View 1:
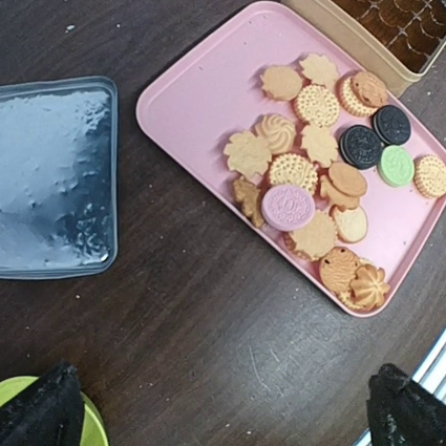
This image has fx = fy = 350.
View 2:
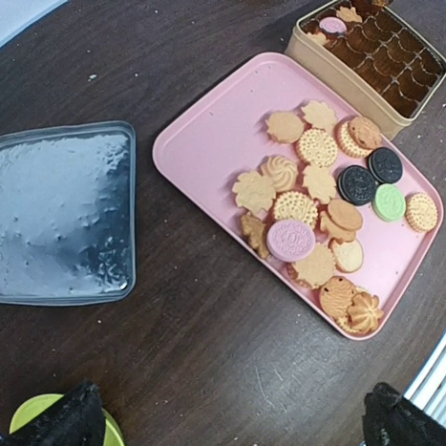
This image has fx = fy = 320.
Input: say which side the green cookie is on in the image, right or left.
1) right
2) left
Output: 1) right
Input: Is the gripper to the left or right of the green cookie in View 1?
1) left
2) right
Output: 1) left
